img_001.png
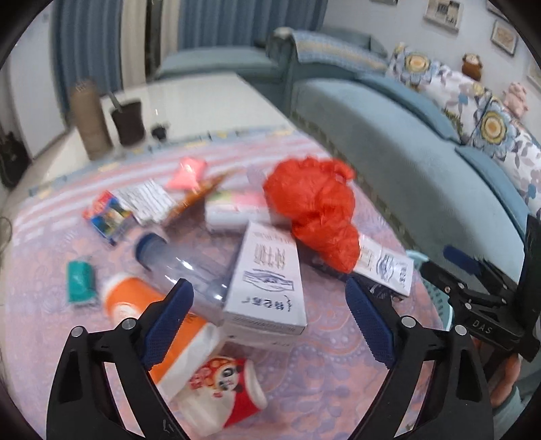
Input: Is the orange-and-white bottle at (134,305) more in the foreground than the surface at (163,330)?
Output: No
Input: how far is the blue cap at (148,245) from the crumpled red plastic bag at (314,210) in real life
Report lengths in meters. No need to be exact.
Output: 0.16 m
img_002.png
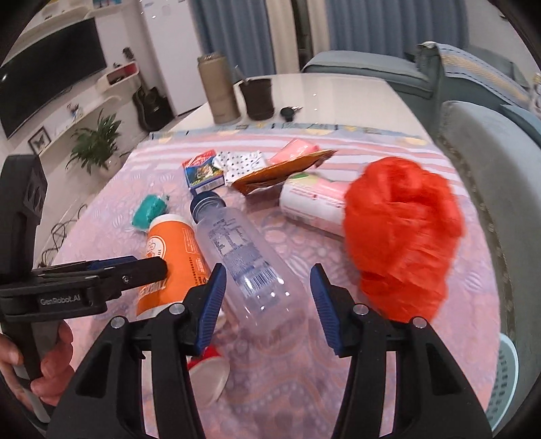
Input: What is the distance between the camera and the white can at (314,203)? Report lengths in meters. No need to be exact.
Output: 0.19 m
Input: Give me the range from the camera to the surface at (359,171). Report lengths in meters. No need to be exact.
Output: 0.26 m
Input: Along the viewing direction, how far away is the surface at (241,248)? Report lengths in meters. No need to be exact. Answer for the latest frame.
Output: 0.16 m
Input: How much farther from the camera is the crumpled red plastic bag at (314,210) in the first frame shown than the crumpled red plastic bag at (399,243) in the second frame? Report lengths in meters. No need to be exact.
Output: 0.08 m
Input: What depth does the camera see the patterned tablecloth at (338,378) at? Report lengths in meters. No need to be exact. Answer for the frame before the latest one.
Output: 0.15 m
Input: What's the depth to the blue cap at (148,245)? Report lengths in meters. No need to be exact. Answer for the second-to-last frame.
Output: 0.17 m
